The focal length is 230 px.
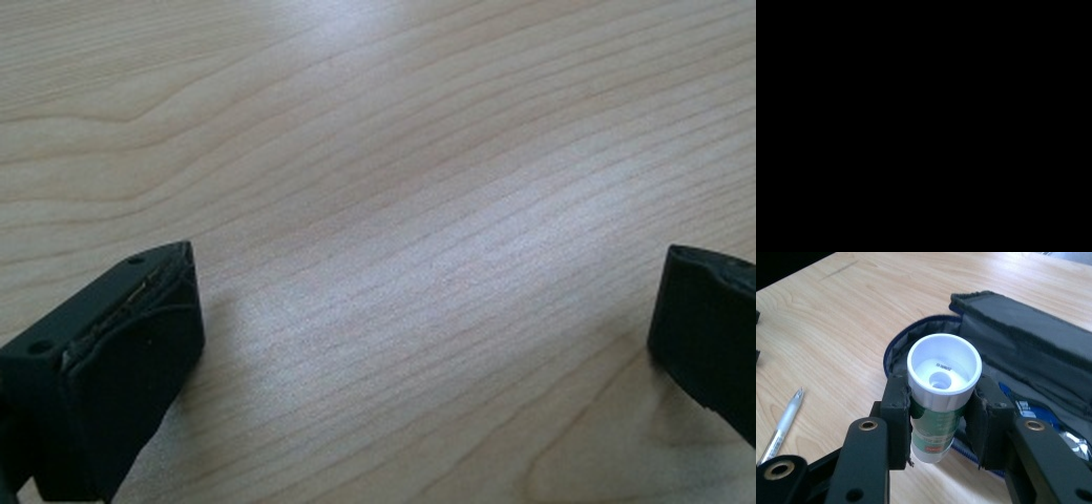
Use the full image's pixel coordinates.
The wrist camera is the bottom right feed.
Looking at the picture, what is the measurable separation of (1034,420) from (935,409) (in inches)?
1.31

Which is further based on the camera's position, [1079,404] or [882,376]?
[882,376]

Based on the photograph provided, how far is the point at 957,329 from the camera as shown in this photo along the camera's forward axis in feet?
0.88

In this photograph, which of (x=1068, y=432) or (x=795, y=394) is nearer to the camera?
(x=1068, y=432)

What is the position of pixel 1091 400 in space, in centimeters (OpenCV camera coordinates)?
(14.7, 2.0, 20.2)

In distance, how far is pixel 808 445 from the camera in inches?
8.62

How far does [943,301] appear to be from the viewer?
1.119 ft

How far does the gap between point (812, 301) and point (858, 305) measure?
0.280 ft

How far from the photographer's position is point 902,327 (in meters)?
0.31

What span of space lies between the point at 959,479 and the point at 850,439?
0.15m

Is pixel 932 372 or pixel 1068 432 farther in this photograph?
pixel 1068 432

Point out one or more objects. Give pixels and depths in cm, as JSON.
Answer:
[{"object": "small glue stick", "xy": [939, 404], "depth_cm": 8.2}]

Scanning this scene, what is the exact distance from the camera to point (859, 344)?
0.30 m

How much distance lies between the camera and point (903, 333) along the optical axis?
239 mm

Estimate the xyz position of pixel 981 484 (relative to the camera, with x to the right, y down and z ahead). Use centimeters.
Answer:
(4.7, 8.7, 18.7)

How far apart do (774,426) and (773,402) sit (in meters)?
0.03

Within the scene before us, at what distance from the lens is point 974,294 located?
11.96 inches

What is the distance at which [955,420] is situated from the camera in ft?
0.31
